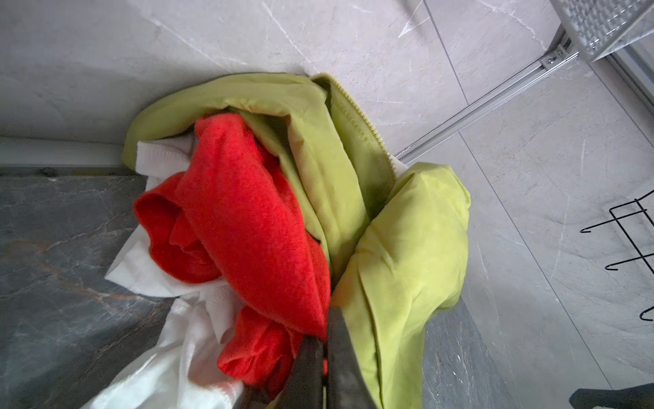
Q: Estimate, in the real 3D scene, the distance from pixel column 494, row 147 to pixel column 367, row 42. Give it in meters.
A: 0.519 meters
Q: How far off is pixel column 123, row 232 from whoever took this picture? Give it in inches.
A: 6.3 inches
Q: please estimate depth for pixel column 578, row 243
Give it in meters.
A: 0.501 meters
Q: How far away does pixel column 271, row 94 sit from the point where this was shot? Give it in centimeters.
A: 13.5 centimeters
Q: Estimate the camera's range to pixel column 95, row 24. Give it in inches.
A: 4.8 inches
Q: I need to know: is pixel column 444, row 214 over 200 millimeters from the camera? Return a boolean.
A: false
